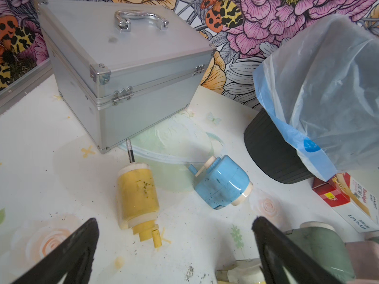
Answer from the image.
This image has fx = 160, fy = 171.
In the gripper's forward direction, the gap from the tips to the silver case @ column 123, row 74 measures 14.5cm.
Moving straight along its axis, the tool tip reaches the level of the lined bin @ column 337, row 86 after 17.8cm.
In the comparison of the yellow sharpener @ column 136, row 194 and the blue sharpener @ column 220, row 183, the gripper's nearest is the yellow sharpener.
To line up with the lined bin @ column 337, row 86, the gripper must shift right.
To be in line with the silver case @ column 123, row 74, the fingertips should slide 6.7cm left.
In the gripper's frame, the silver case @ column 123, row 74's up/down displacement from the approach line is 6.5cm up.
